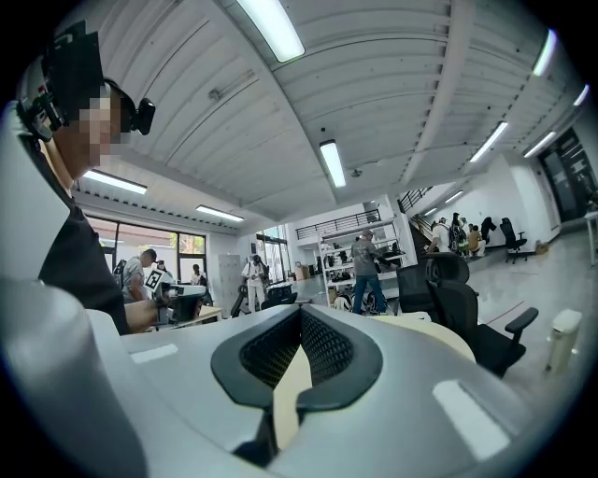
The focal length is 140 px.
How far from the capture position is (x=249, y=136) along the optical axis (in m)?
1.547

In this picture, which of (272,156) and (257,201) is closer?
(272,156)

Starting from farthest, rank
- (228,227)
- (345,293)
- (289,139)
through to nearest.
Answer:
(228,227) → (345,293) → (289,139)

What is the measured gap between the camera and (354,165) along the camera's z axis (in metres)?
2.489

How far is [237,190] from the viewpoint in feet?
9.053

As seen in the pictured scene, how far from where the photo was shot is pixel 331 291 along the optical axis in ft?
10.390

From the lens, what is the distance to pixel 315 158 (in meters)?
1.929

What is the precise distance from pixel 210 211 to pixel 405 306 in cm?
354.1

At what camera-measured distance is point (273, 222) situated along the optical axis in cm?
463.3

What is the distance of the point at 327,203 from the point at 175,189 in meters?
3.761

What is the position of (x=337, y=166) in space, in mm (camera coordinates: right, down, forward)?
(551, -1030, 1911)

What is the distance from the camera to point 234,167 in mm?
2062

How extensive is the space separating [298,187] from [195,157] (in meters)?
2.037

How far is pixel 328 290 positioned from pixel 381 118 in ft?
11.307

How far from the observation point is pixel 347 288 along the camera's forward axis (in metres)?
3.750

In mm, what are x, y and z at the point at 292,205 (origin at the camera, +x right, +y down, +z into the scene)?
(-213, -887, 3998)

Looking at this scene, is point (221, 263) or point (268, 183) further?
point (221, 263)
